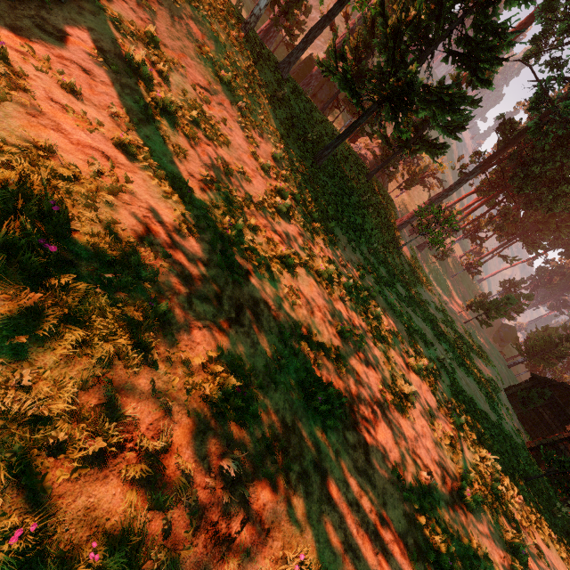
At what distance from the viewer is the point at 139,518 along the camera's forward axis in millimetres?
2467

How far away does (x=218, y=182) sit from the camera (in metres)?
8.58

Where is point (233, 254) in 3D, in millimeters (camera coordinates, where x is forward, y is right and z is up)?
(6762, -1215, 729)

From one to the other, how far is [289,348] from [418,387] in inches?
281

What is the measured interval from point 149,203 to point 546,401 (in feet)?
117

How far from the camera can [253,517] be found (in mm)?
3309

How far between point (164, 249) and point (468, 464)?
478 inches

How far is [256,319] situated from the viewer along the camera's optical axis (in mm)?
5863

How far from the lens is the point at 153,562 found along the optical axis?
2.38 meters

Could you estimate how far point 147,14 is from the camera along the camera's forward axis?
9.65m

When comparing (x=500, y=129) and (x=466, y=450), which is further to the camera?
(x=500, y=129)

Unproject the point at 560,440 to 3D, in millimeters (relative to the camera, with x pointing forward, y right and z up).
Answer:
(20422, 19752, -11136)

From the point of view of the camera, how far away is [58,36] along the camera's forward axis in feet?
20.9

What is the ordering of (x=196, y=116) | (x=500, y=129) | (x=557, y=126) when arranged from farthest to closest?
(x=500, y=129)
(x=557, y=126)
(x=196, y=116)

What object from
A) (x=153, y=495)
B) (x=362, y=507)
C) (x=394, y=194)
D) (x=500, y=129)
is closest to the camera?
(x=153, y=495)

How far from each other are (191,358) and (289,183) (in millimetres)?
11342

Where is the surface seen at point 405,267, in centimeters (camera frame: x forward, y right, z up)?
(2617, 1108, 159)

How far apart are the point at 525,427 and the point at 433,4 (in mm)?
33158

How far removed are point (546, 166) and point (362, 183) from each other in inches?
764

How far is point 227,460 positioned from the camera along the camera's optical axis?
3.27m

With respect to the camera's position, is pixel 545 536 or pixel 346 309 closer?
pixel 346 309

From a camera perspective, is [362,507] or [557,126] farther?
[557,126]

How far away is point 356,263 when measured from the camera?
15.1m
